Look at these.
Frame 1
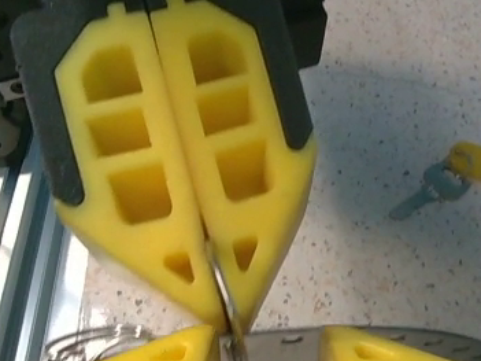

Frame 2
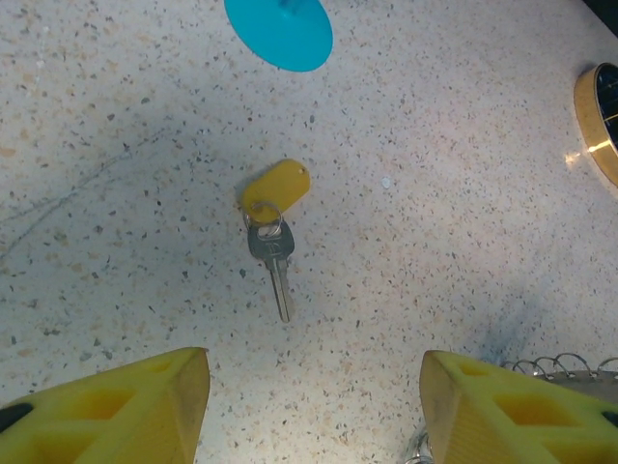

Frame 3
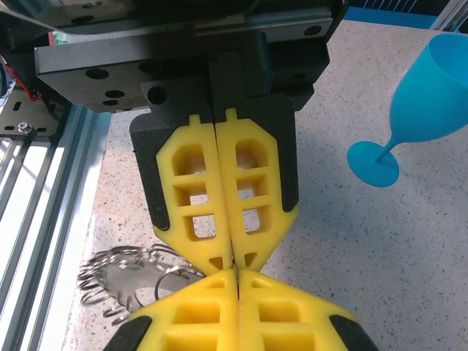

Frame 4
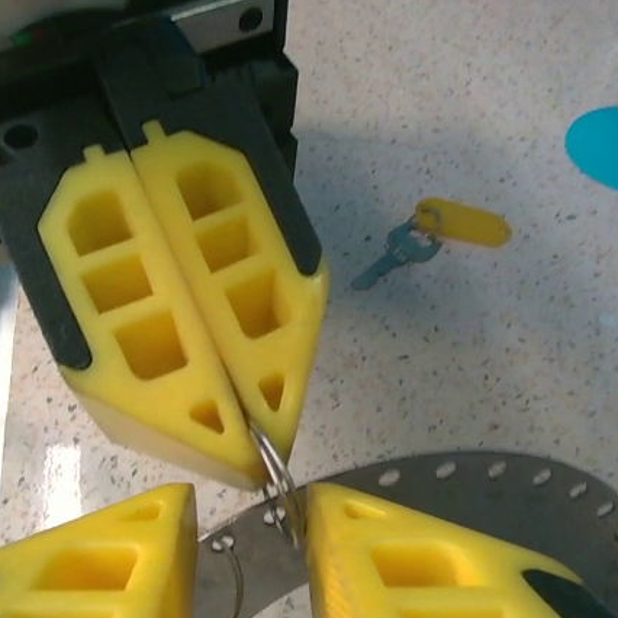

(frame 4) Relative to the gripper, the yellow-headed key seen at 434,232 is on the right.
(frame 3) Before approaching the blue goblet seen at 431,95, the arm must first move 0.175 metres right and 0.026 metres up.
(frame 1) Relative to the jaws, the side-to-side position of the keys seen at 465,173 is 0.119 metres right.
